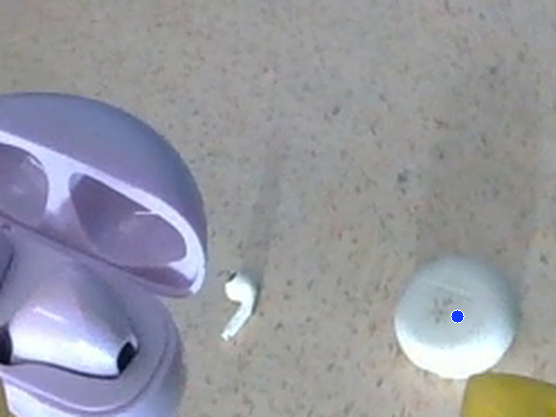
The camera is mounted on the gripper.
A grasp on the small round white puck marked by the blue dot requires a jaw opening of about 4.7 centimetres.
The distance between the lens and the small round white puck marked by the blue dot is 34.9 centimetres.
